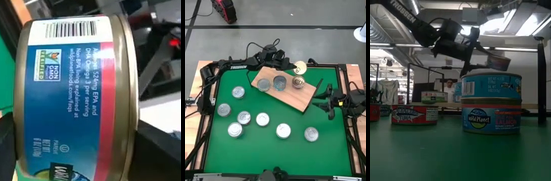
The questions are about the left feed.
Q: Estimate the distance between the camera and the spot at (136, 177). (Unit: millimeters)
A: 94 mm
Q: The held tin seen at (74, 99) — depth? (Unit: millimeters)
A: 88 mm
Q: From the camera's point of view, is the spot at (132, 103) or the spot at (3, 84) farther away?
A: The spot at (3, 84)
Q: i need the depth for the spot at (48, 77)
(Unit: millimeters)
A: 88 mm
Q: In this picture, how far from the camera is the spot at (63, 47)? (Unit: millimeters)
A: 93 mm
